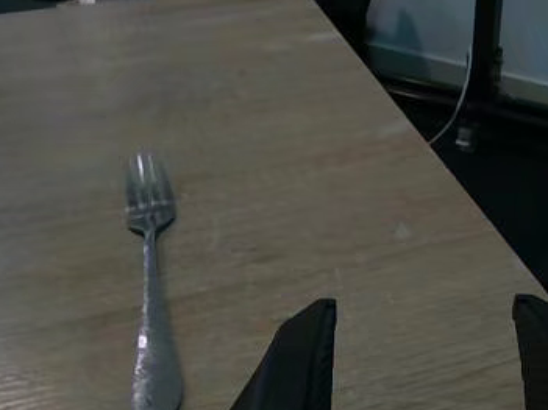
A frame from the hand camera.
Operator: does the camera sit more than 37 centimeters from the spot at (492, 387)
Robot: No
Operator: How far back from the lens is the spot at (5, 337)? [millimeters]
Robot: 248 millimeters
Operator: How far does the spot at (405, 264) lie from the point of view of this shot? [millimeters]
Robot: 251 millimeters
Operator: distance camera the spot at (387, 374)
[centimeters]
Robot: 20.2 centimeters
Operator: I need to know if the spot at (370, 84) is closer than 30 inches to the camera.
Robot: Yes
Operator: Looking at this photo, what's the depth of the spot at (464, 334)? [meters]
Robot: 0.213 meters
